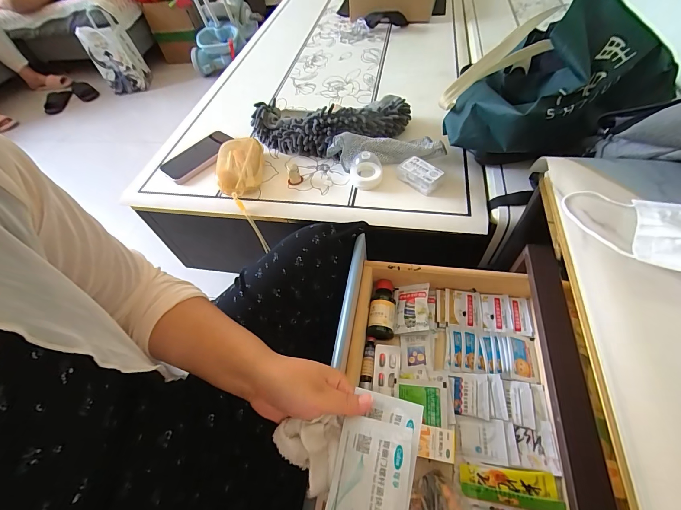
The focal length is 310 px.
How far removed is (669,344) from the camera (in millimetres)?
245

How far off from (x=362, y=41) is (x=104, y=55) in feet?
5.462

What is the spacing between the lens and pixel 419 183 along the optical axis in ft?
1.798

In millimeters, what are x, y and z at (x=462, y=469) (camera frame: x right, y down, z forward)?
(153, 271, 390)

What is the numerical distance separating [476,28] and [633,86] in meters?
0.825

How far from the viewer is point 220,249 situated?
0.696m

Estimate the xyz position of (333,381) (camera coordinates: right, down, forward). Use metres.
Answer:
(-0.006, 0.121, 0.295)

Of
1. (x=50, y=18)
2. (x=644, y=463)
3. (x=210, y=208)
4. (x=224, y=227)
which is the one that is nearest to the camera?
(x=644, y=463)

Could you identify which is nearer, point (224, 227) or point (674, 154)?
point (674, 154)

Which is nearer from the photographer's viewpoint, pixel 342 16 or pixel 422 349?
pixel 422 349

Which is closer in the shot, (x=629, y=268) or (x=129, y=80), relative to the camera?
(x=629, y=268)

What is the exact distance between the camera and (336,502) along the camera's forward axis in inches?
9.98

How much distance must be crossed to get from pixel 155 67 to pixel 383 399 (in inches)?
104.58

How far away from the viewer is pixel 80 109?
1.947 metres

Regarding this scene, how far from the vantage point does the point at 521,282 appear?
0.483m

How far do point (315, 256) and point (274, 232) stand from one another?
16.9cm

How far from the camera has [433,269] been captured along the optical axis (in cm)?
50.3

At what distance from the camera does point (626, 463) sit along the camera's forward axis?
218mm

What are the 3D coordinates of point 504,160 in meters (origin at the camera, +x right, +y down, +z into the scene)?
(0.301, -0.172, 0.568)

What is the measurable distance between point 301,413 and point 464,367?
0.951ft

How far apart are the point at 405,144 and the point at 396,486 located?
20.67 inches

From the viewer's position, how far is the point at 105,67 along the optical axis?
5.876 ft

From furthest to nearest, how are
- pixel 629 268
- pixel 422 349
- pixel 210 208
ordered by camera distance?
pixel 210 208, pixel 422 349, pixel 629 268
